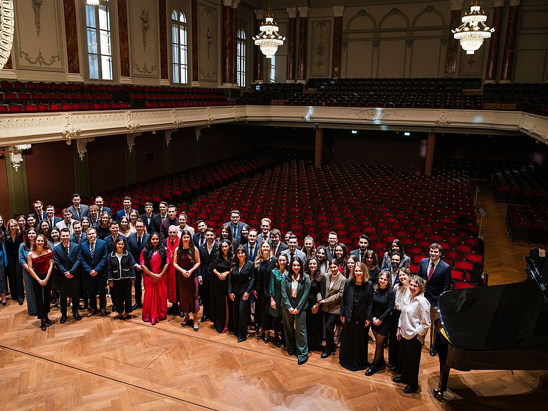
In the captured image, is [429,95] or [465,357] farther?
[429,95]

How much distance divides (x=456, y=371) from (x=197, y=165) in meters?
15.8

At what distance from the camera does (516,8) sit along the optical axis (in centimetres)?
1972

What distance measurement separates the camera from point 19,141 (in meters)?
9.23

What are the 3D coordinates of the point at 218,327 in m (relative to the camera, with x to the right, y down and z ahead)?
(-0.75, 1.65, 5.86)

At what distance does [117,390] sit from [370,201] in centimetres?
845

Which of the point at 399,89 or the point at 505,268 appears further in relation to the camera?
the point at 399,89

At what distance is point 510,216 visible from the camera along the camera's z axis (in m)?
11.7

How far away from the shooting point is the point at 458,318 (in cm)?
444

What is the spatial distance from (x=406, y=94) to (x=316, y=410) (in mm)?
17295

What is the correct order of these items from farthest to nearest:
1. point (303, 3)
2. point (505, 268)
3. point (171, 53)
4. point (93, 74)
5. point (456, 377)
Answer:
point (303, 3), point (171, 53), point (93, 74), point (505, 268), point (456, 377)

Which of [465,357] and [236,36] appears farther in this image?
[236,36]

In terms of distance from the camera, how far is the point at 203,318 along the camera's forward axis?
6226 mm

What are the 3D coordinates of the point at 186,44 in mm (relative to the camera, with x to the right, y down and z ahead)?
(-3809, -7049, 18879)

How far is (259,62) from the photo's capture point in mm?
23957

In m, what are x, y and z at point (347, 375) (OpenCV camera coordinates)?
(0.82, 1.92, 4.92)

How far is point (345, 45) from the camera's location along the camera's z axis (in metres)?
23.4

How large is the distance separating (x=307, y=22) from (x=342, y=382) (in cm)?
2200

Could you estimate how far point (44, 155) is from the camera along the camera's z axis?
12.3 m

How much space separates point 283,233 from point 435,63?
56.4ft

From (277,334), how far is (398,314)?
63.2 inches

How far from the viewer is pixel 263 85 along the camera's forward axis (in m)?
22.7

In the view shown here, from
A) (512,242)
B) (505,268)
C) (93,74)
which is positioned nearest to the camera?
(505,268)
